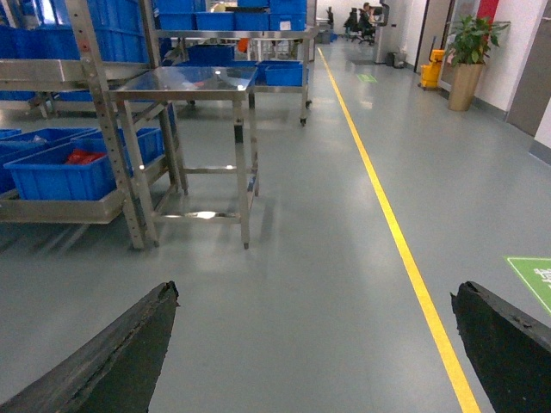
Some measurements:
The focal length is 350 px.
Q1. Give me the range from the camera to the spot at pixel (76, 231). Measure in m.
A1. 1.899 meters

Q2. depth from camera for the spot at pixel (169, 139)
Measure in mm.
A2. 2053 millimeters

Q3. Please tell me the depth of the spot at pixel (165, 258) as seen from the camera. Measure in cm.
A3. 169.1 centimeters

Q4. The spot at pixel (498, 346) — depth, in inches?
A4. 3.3 inches

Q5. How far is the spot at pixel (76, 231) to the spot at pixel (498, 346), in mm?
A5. 2165 millimeters

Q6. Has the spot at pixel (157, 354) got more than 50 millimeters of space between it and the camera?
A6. yes

